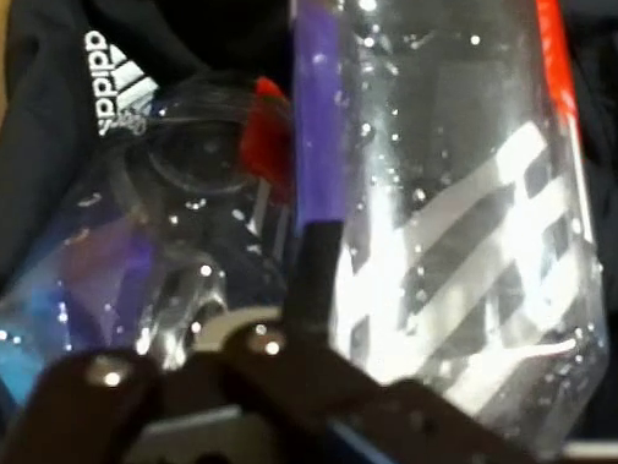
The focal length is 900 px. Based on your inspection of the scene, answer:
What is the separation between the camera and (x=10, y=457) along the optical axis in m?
0.100

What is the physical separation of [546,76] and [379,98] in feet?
0.116

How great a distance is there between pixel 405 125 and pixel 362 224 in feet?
0.074

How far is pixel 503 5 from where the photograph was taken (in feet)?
0.611

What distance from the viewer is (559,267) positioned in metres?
0.169

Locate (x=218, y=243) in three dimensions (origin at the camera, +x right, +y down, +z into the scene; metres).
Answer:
(-0.020, 0.002, 0.208)

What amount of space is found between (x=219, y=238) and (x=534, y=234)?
2.92 inches

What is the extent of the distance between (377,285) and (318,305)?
4.4 centimetres

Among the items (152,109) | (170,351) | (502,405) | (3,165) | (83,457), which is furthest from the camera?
(152,109)

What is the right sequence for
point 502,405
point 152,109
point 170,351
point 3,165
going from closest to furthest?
point 502,405
point 170,351
point 3,165
point 152,109

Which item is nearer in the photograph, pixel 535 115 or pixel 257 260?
pixel 535 115

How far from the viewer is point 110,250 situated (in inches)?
8.46

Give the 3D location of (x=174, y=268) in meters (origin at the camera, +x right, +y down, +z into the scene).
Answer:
(-0.029, 0.008, 0.207)

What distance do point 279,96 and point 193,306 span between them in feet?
0.337

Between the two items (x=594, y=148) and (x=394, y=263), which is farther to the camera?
(x=594, y=148)

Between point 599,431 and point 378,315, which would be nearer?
point 378,315

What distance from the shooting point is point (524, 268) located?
0.553 ft

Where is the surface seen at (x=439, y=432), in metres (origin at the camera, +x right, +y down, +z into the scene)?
(0.013, 0.020, 0.092)

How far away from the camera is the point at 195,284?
203mm

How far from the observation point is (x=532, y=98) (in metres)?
0.179

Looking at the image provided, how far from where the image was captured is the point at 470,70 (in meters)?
0.182

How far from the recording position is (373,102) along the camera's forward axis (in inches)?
7.25
